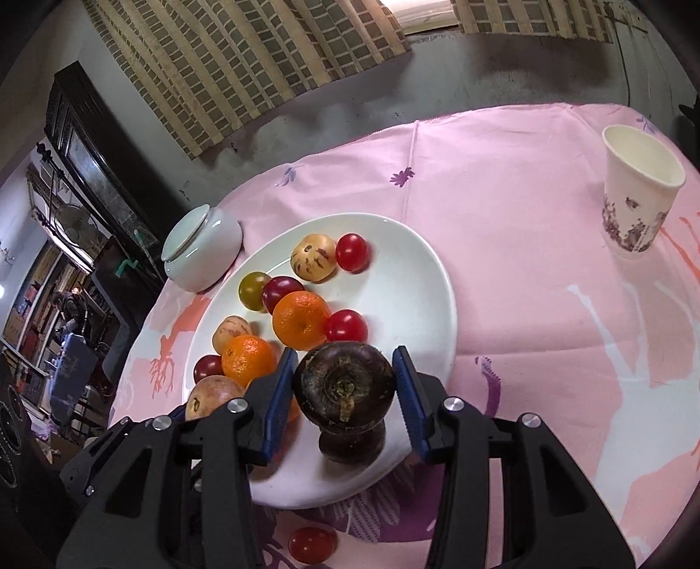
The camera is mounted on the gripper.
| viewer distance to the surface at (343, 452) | 130 millimeters |
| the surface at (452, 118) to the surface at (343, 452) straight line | 416 millimeters |
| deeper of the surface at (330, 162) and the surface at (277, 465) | the surface at (330, 162) |
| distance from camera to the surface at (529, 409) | 117 millimeters |
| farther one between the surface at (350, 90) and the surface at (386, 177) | the surface at (350, 90) |
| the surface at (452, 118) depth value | 316 millimeters |
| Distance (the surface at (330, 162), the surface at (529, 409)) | 398 millimeters |
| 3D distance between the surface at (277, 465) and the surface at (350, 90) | 909 millimeters |
